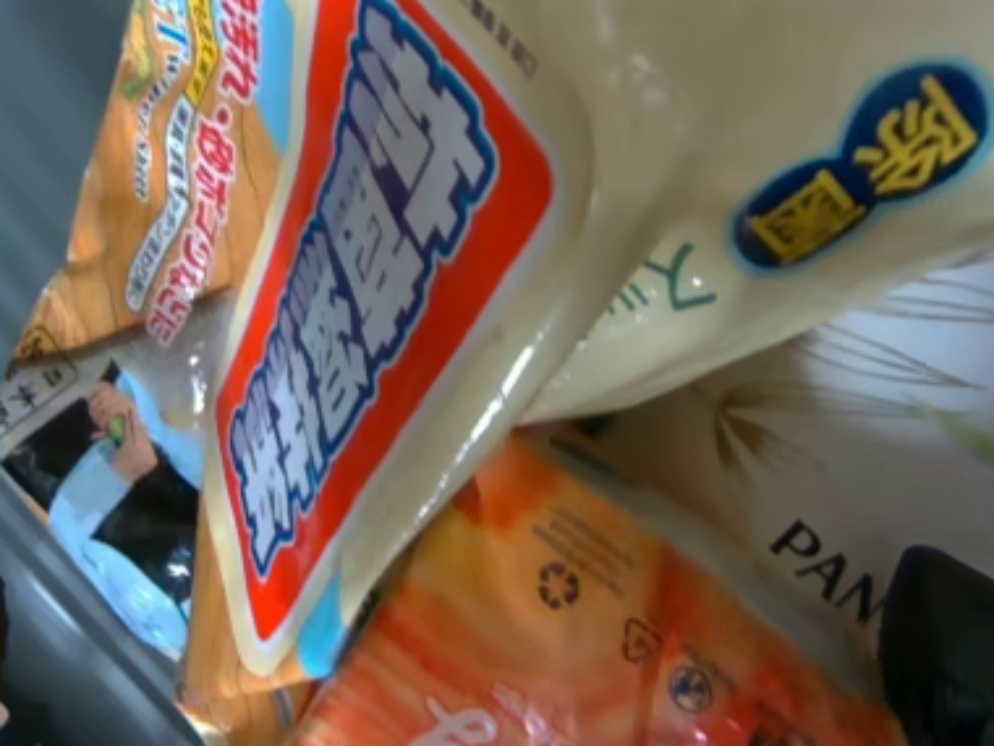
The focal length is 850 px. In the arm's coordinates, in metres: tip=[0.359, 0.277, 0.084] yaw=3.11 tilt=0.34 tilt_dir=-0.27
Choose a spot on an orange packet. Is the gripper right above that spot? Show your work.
Orange packet: pixel (605, 634)
Going straight down, the gripper lands at: (425, 583)
Gap right in the picture ≈ 0.021 m
Gap up in the picture ≈ -0.002 m
Picture right, in the arm's axes = (cos(yaw), sin(yaw)) = (cos(3.11), sin(3.11)) = (-1.000, 0.032)
Picture up, in the arm's axes = (-sin(yaw), cos(yaw)) = (-0.032, -1.000)
Move = gap right × picture right + gap up × picture up = 0.021 × (-1.000, 0.032) + (-0.002) × (-0.032, -1.000) = (-0.021, 0.003) m
Goal = tip + move = (0.359, 0.277) + (-0.021, 0.003) = (0.338, 0.280) m
Distance to move = √((-0.021)² + 0.003²) = 0.021 m
Lined up (within 0.02 m)? 0.021 ≥ 0.02, so no
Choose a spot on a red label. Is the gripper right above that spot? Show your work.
Red label: pixel (401, 320)
Going straight down, the gripper lands at: (425, 583)
Gap right in the picture ≈ -0.003 m
Gap up in the picture ≈ 0.032 m
Picture right, in the arm's axes = (cos(yaw), sin(yaw)) = (cos(3.11), sin(3.11)) = (-1.000, 0.032)
Picture up, in the arm's axes = (-sin(yaw), cos(yaw)) = (-0.032, -1.000)
Move = gap right × picture right + gap up × picture up = -0.003 × (-1.000, 0.032) + 0.032 × (-0.032, -1.000) = (0.002, -0.032) m
Goal = tip + move = (0.359, 0.277) + (0.002, -0.032) = (0.361, 0.245) m
Distance to move = √(0.002² + (-0.032)²) = 0.032 m
Lined up (within 0.02 m)? 0.032 ≥ 0.02, so no
